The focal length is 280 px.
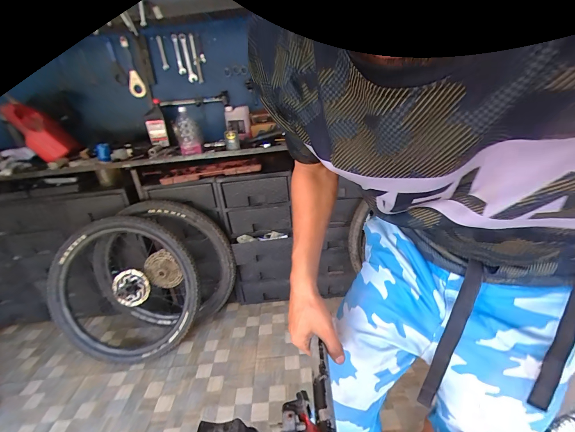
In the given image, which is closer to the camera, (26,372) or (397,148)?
(397,148)

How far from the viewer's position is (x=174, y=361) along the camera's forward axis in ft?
4.282

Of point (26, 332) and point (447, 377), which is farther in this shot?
point (26, 332)

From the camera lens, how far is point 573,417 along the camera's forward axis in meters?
0.467

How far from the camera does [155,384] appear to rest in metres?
1.214

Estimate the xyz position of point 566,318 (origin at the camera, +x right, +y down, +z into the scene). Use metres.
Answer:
(0.370, 0.136, 0.371)

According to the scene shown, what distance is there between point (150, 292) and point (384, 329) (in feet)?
4.087

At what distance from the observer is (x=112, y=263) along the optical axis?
1.371 metres

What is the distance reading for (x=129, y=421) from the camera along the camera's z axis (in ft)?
3.562

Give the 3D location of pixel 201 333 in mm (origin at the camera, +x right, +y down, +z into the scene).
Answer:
(-444, 607, 1446)

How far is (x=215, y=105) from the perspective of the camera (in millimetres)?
1677

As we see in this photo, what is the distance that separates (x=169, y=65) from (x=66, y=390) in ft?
5.219

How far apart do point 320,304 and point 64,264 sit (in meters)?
1.344

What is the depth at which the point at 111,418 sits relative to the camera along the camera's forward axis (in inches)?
43.35

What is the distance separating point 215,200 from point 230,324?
26.36 inches

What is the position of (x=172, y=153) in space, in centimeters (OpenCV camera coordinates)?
(-57.1, -30.8, 138.4)

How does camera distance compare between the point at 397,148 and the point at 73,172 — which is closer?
the point at 397,148

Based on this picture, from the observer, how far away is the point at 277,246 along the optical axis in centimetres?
140.6

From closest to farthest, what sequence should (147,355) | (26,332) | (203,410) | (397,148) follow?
(397,148) → (203,410) → (147,355) → (26,332)

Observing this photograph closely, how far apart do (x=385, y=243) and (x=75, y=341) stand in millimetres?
1444

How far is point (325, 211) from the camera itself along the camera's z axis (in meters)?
0.495

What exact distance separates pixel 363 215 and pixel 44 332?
71.16 inches

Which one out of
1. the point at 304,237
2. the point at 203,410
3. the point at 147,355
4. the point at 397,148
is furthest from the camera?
the point at 147,355
